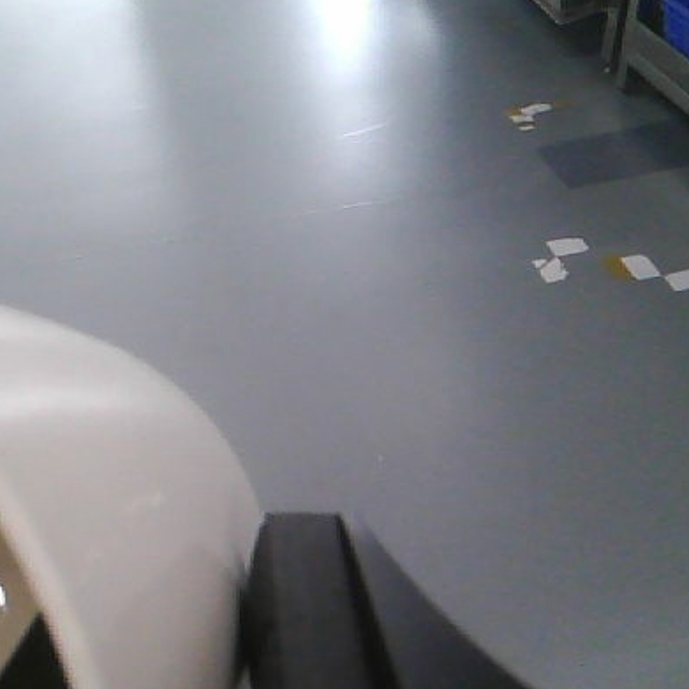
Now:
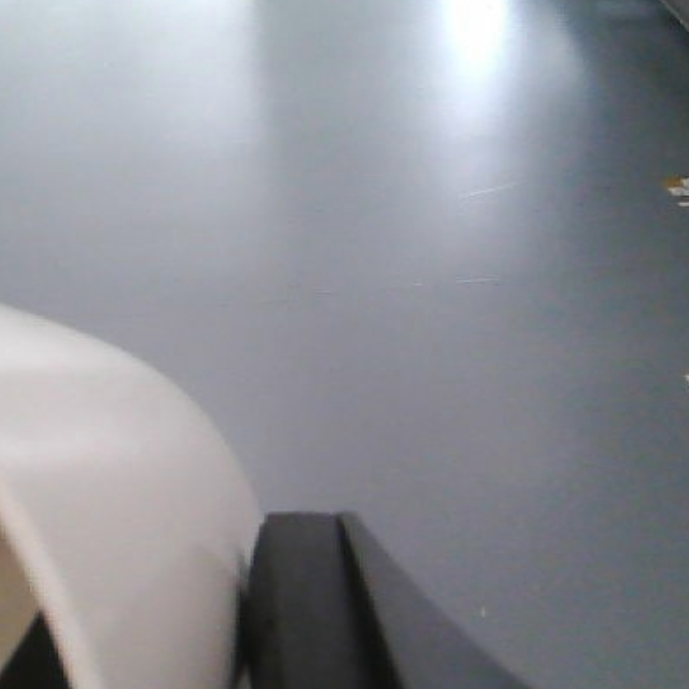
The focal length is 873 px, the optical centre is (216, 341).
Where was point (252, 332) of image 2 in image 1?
[165, 263]
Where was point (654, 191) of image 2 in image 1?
[500, 119]
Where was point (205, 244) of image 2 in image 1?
[113, 195]
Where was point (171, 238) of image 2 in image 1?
[82, 194]
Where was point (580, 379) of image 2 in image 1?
[450, 270]
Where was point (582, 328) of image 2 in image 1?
[448, 231]
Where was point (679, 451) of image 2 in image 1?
[532, 315]
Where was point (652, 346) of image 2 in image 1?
[506, 238]
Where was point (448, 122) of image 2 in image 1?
[322, 78]
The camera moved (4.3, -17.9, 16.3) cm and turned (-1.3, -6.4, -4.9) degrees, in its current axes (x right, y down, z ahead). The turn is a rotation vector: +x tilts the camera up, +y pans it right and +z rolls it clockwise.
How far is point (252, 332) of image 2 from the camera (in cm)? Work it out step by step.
In image 1: (165, 263)
Lens distortion: small
With the camera's turn undone = (165, 263) rotated by (1.3, 6.4, 4.9) degrees = (270, 243)
Disparity in y = 243 - 332 = -89 px
Pixels from centre = 243 - 341 = -98 px
Depth = (focal length * move down - pixels from centre * move ahead) / disparity = (873 * (-17.9) - (-98) * 16.3) / (-89) = (-15626.7 - (-1597.4)) / (-89) = -14029.3 / (-89) = 157.6 cm
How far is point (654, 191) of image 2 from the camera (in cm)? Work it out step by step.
In image 1: (500, 119)
Lens distortion: small
With the camera's turn undone = (500, 119) rotated by (1.3, 6.4, 4.9) degrees = (635, 118)
Disparity in y = 118 - 191 = -73 px
Pixels from centre = 118 - 341 = -223 px
Depth = (focal length * move down - pixels from centre * move ahead) / disparity = (873 * (-17.9) - (-223) * 16.3) / (-73) = (-15626.7 - (-3634.9)) / (-73) = -11991.8 / (-73) = 164.3 cm
